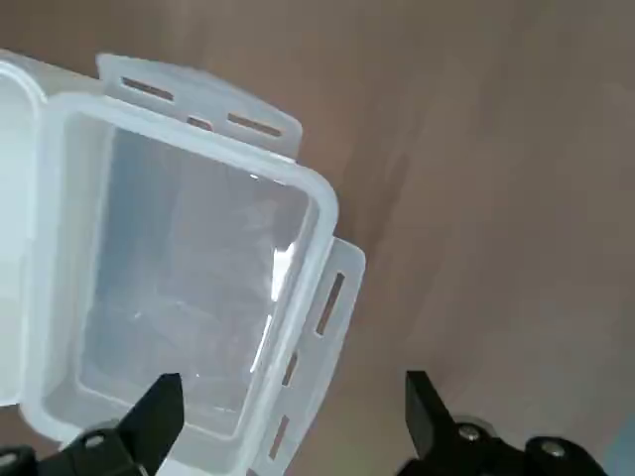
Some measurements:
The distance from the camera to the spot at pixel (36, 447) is 15.9 in.
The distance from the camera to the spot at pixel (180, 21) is 10.5 in.
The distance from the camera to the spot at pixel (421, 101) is 11.5 in.
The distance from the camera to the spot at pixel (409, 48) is 10.9 in.
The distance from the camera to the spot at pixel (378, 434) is 16.5 in.
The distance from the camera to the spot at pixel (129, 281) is 13.2 in.
